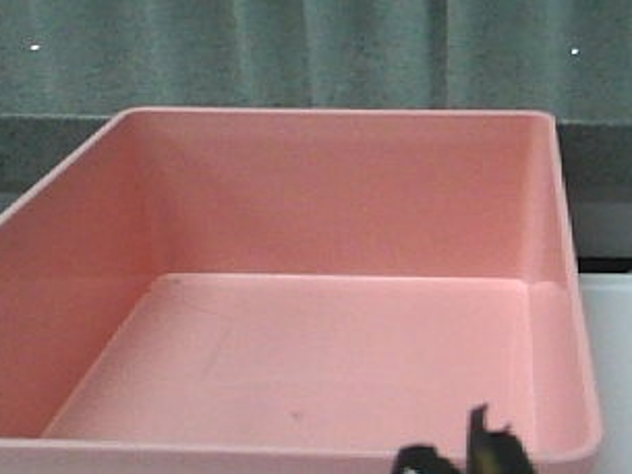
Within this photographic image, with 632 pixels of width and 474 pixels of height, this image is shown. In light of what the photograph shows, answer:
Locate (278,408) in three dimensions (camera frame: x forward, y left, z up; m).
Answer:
(0.474, 0.017, -0.079)

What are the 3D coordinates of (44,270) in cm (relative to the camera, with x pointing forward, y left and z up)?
(47.6, 12.0, -1.5)

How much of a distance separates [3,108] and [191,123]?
0.121 metres

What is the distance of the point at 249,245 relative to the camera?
1.965 feet

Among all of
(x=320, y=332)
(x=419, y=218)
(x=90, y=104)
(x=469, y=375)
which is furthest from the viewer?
(x=90, y=104)

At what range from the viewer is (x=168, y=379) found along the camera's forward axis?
504mm

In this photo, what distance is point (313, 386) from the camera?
0.492 meters

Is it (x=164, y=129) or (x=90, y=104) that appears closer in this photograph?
(x=164, y=129)

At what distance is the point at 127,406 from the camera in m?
0.485

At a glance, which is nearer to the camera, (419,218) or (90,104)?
(419,218)

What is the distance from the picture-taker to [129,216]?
57.1 cm

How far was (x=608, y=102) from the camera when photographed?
59.2 centimetres

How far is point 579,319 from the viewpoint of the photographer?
328 millimetres

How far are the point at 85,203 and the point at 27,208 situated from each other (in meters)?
0.057

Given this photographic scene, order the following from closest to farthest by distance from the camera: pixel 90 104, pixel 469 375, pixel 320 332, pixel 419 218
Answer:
pixel 469 375 → pixel 320 332 → pixel 419 218 → pixel 90 104

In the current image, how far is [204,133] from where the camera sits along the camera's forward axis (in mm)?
576

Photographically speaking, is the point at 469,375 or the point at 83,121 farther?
the point at 83,121

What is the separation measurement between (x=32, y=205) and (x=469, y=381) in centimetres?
21.5

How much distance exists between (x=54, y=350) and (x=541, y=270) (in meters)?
0.230

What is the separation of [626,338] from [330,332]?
15.6 cm

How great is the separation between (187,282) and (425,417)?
194mm

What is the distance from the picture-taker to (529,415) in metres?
0.460

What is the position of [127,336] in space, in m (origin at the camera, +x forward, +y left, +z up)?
(0.546, 0.096, -0.052)
